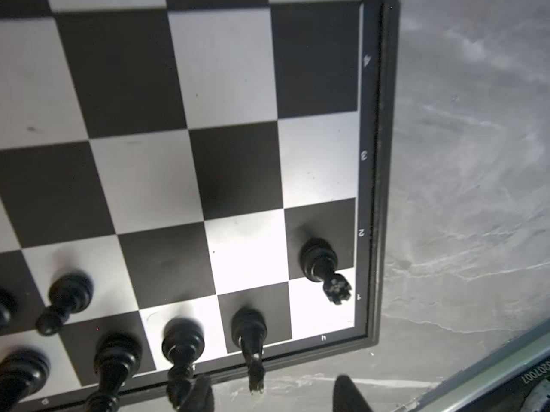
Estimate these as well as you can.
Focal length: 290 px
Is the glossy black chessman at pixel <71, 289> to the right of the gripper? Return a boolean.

False

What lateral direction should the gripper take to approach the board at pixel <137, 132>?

Left.

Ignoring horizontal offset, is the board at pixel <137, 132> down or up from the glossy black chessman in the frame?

Up.

